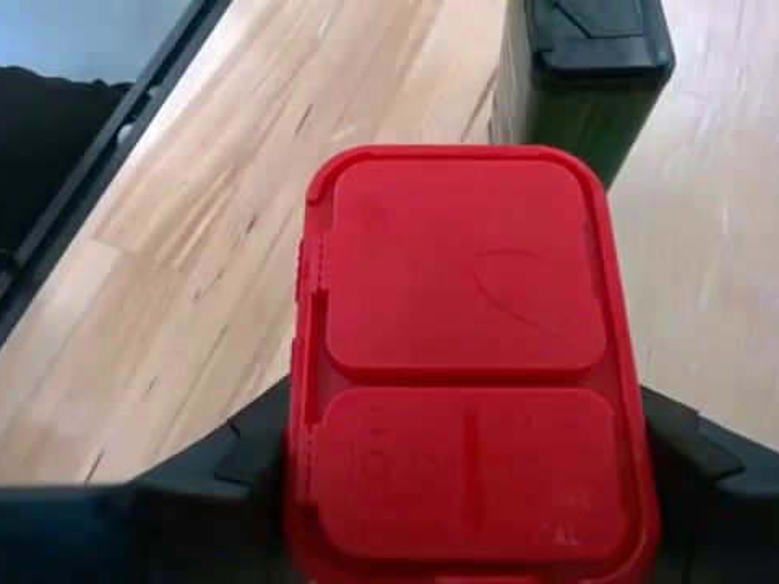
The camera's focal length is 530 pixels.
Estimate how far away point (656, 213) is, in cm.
19.1
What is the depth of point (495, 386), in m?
0.070
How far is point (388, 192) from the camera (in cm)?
8.2
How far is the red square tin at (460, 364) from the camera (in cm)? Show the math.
Actual size ~ 4.8 cm
Edge pixels: (291, 364), (633, 364)
Size in pixels = 633 - 291 = 342 px
Depth = focal length * actual size / size in pixels = 530 * 4.8 / 342 = 7.4 cm
